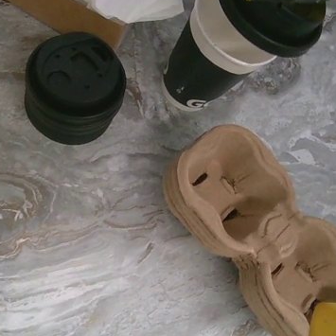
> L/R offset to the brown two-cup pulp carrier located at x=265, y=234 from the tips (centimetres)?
Approximately 12 cm right.
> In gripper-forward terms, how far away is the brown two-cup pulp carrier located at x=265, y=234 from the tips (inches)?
8 in in the pointing direction.
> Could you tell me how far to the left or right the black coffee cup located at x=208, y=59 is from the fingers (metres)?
0.07 m right.
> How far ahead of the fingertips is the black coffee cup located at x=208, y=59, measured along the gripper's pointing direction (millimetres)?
266 mm from the fingertips.
